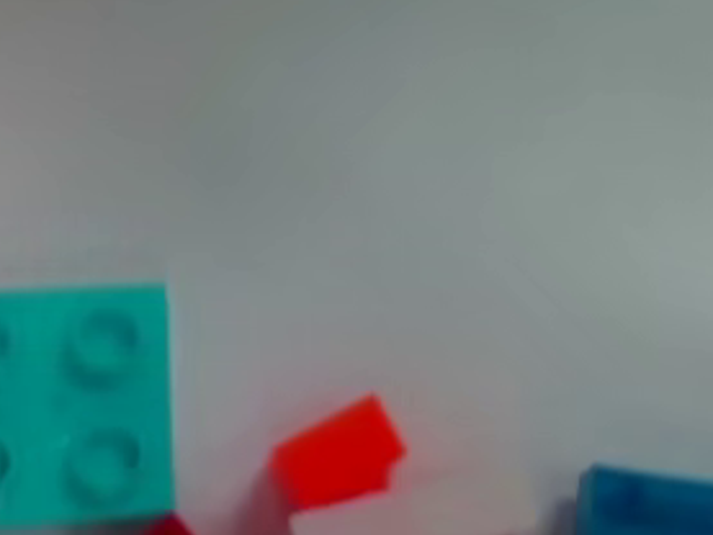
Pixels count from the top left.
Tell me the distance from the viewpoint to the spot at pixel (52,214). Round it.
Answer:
Around 22 centimetres.
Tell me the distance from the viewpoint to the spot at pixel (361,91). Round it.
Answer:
Around 23 centimetres.
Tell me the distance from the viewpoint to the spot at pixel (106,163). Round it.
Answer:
Around 23 centimetres.
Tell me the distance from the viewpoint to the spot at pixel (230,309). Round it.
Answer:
Around 22 centimetres.
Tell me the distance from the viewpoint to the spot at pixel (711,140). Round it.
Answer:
Around 23 centimetres.
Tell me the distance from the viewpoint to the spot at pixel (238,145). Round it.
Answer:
Around 23 centimetres.
